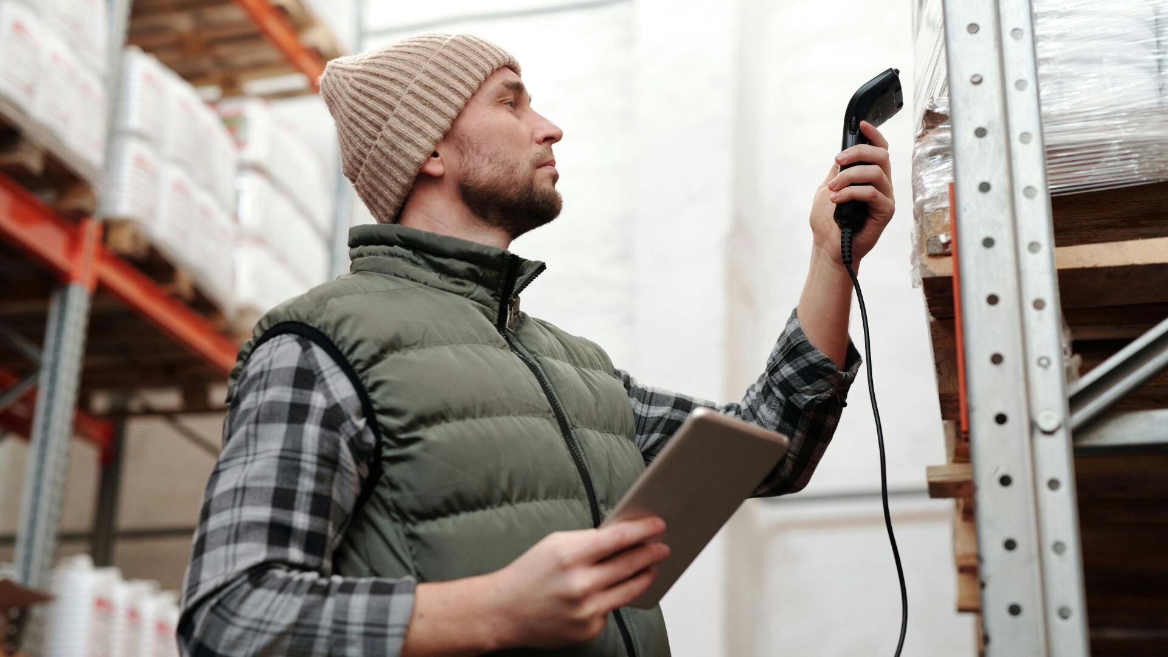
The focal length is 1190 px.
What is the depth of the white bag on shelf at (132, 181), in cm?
525.8
